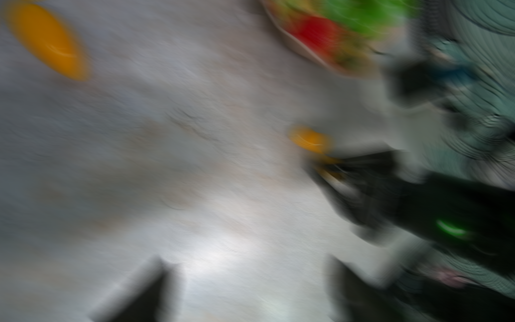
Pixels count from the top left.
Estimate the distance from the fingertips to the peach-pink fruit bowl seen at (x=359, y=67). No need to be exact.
Looks like 23 cm.

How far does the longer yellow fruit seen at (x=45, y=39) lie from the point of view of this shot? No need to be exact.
The camera is 11 cm from the longer yellow fruit seen at (x=45, y=39).

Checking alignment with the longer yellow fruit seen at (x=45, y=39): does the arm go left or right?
My answer: left.

